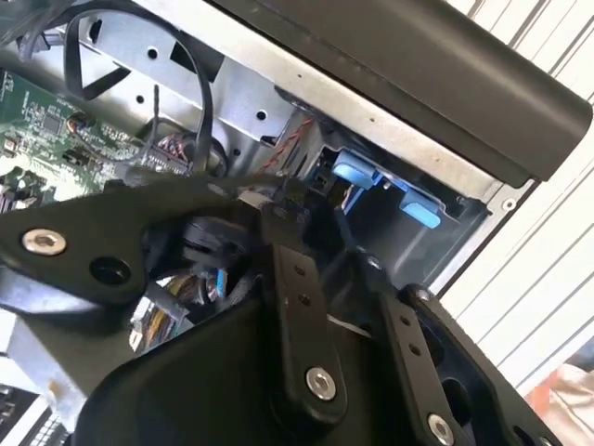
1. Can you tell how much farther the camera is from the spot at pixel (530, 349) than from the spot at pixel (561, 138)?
about 25.6 cm
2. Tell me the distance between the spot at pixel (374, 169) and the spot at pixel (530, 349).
about 35.1 cm
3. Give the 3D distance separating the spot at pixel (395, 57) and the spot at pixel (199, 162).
about 11.7 cm
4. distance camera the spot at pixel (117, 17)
about 17.3 cm
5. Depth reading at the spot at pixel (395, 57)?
about 11.4 cm
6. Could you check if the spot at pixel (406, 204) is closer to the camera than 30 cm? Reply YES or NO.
YES
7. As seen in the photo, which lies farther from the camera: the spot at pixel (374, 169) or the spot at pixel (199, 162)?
the spot at pixel (199, 162)
